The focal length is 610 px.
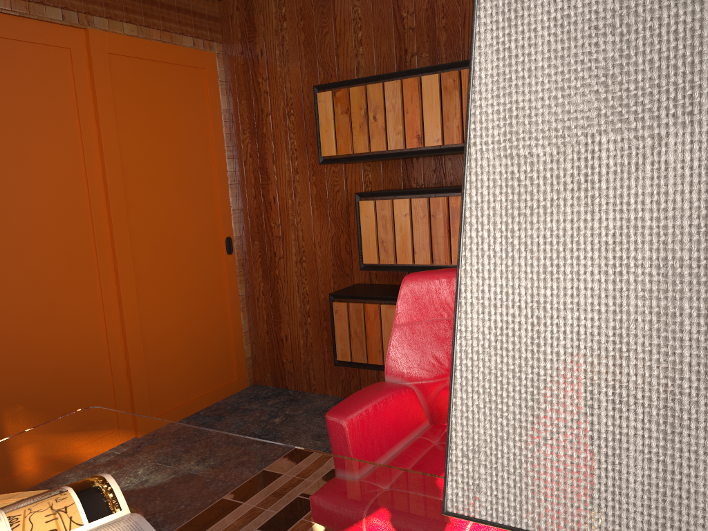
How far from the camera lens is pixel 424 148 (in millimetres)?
2813

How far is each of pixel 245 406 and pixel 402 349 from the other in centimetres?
192

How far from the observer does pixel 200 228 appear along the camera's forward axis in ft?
11.7

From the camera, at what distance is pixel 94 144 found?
118 inches

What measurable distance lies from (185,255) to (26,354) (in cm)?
101

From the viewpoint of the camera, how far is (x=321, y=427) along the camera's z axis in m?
3.20

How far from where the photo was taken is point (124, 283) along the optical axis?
3114mm

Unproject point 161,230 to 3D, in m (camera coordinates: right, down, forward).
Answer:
(-1.04, -0.19, 3.33)

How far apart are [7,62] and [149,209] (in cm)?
94

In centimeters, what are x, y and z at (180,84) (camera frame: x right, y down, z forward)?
(-97, -101, 343)

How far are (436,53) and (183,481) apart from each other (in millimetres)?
2380

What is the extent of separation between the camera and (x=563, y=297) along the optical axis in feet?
0.92

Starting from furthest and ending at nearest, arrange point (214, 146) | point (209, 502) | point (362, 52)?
1. point (214, 146)
2. point (362, 52)
3. point (209, 502)

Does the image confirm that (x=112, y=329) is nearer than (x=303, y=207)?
Yes

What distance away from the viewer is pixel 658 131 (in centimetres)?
26

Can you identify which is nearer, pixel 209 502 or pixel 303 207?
pixel 209 502

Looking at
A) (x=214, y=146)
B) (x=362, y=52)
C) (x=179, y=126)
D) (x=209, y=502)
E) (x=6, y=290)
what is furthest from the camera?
(x=214, y=146)

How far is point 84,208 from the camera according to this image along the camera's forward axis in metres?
2.96

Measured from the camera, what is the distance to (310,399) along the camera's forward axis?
3.62 meters

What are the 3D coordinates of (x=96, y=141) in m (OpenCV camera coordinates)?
(-1.26, -0.61, 3.00)

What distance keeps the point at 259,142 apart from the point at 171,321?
116 centimetres

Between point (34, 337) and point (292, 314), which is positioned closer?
point (34, 337)

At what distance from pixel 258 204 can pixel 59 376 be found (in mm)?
1479
